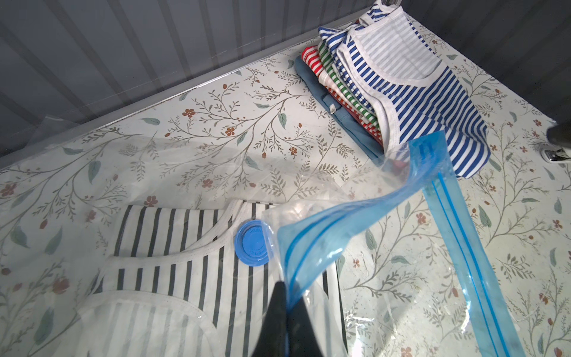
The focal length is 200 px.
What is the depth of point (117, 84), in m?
0.31
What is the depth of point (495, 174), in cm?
34.3
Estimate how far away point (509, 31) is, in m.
0.43
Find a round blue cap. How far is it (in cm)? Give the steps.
Pixel: (248, 242)
Edges: (235, 247), (264, 241)
Size in the image = sqrt((264 - 235)**2 + (247 - 241)**2) = 30 px
Actual size ~ 3.6 cm
Distance = focal length * actual size / size in the image = 200 * 3.6 / 30 = 24.0 cm
